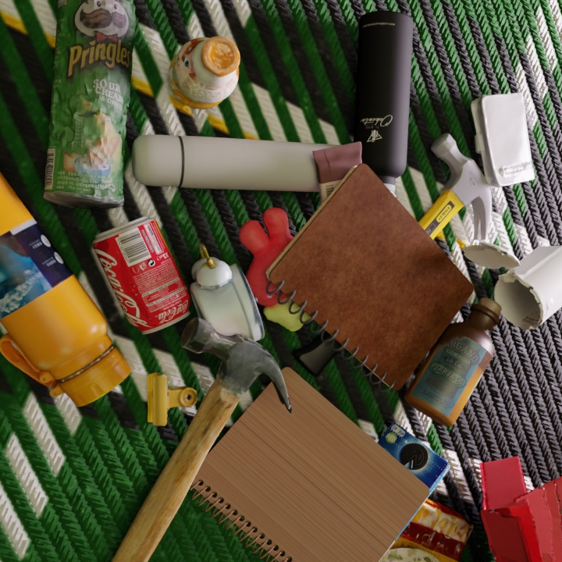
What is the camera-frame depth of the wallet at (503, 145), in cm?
90.1
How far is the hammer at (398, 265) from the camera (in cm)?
84.2
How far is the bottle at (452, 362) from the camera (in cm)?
85.8
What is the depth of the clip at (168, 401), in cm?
73.4
